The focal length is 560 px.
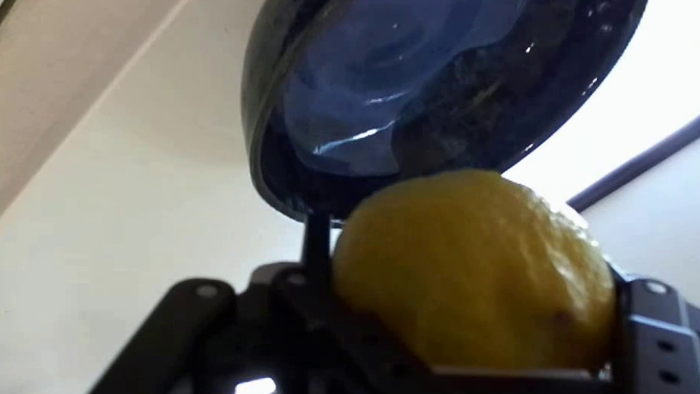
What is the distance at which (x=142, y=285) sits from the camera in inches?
15.17

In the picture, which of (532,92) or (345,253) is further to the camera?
(532,92)

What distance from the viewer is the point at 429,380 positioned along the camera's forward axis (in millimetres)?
86

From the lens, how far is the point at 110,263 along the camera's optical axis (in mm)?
350

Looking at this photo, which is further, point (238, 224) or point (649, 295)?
point (238, 224)

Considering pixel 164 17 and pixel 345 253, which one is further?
pixel 164 17

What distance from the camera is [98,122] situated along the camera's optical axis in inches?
10.04

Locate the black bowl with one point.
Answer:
(359, 89)

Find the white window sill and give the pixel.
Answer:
(147, 232)

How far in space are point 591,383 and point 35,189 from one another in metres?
0.268

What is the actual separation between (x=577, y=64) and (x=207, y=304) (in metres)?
0.237

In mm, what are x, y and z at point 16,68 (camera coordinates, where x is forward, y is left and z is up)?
(363, 220, 85)

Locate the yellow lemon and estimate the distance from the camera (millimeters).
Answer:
[476, 275], 118 millimeters

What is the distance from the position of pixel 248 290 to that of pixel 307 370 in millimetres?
27

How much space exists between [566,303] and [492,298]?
0.63 inches

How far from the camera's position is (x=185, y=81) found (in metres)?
0.254

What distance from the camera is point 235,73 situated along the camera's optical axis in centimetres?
26.2

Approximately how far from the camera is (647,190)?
0.706 metres

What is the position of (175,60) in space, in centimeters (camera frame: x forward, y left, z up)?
(24.2, 7.7, 6.0)

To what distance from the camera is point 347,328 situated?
0.322 ft
